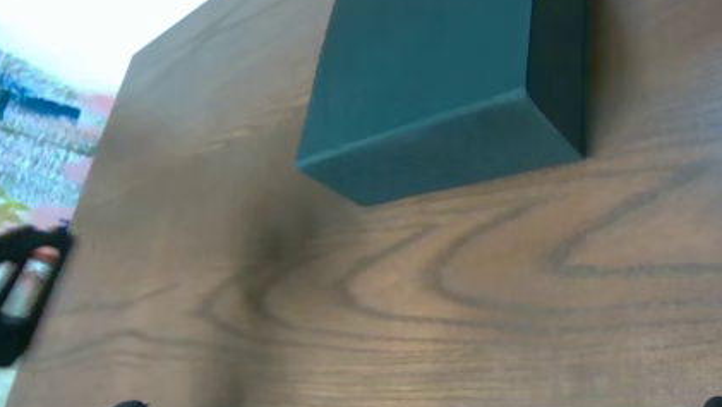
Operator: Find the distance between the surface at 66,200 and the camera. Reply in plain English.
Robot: The camera sees the surface at 66,200 at a depth of 127.7 centimeters.
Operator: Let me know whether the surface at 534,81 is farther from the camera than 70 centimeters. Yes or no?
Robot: no
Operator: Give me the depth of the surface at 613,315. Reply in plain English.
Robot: The depth of the surface at 613,315 is 30.4 centimeters.
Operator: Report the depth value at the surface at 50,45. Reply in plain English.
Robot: The camera depth at the surface at 50,45 is 121.8 centimeters.
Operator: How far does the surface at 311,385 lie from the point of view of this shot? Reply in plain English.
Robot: Along the camera's viewing axis, the surface at 311,385 is 45.0 centimeters out.
